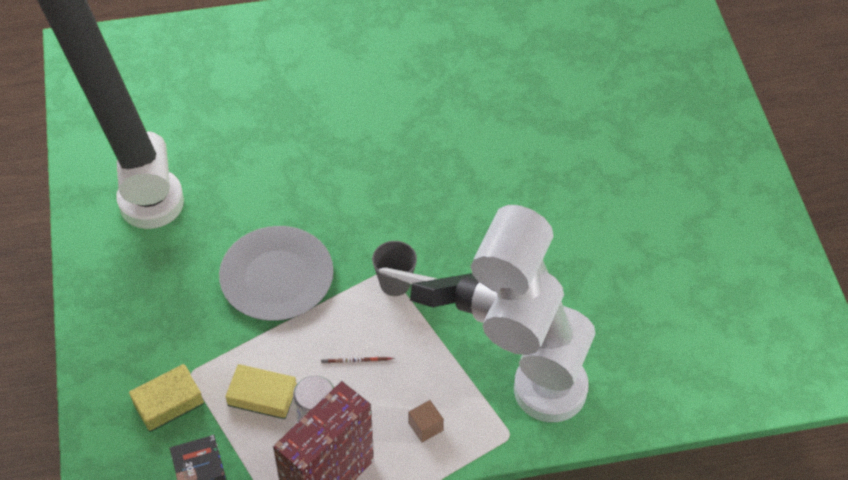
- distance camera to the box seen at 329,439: 2.02 metres
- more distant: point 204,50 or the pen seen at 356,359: Point 204,50
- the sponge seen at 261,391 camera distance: 2.25 metres
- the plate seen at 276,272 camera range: 2.42 metres
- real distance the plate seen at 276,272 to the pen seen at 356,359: 0.23 metres
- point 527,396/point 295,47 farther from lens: Point 295,47
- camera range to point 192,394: 2.24 metres
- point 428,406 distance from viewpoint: 2.22 metres
